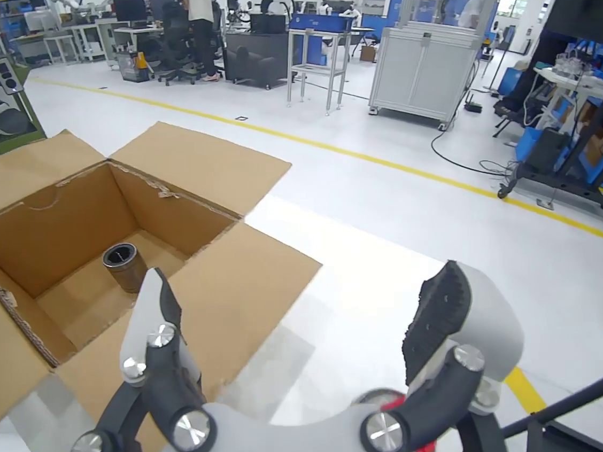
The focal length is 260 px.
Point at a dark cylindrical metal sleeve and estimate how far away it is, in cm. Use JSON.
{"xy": [120, 267], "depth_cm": 37.7}
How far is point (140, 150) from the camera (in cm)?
42.5
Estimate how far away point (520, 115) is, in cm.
265.8
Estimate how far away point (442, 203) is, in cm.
179.1
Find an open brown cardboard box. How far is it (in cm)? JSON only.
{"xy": [36, 235], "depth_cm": 37.9}
